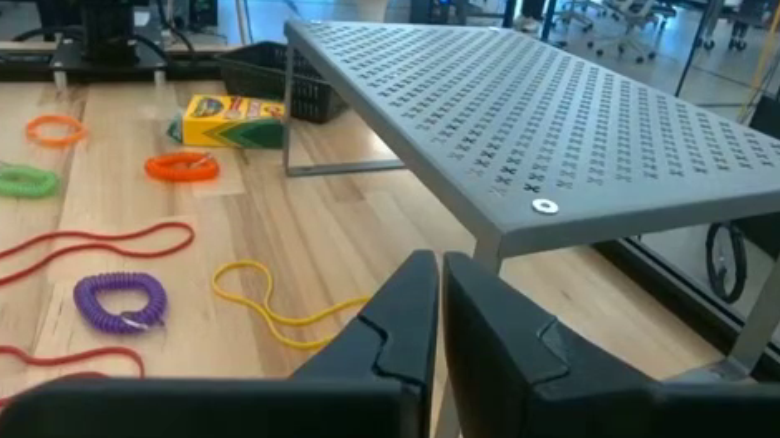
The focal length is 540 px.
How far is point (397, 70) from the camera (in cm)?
33.6
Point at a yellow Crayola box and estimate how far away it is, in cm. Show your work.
Location: (228, 120)
Opposite edges: (181, 119), (282, 124)
Apparent size = sqrt((282 - 181)^2 + (124 - 119)^2) = 101 px
Real size: about 9.5 cm
Distance = focal length * real size / apparent size = 540 * 9.5 / 101 = 50.8 cm
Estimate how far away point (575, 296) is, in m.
0.376
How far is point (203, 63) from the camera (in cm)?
70.4
